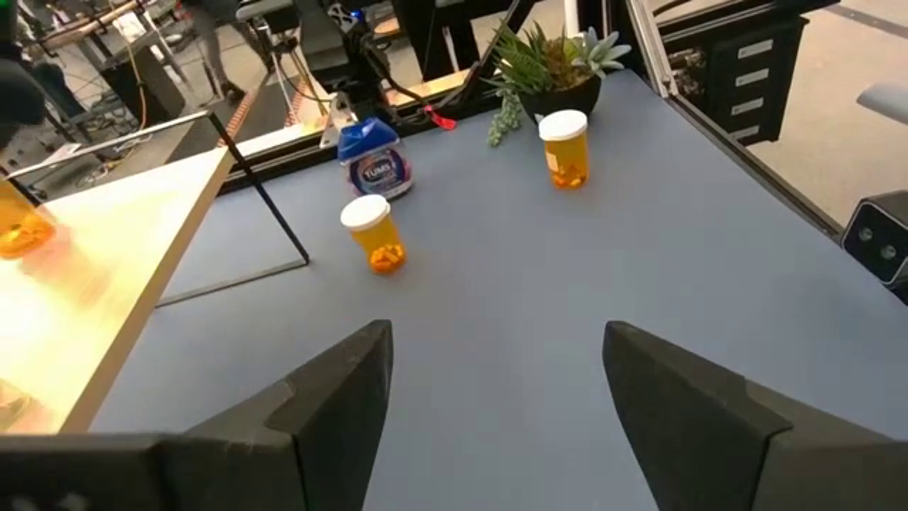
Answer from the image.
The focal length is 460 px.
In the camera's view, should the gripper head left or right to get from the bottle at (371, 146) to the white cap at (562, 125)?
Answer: Right.
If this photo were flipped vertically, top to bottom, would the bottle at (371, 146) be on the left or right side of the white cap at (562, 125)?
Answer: Left.
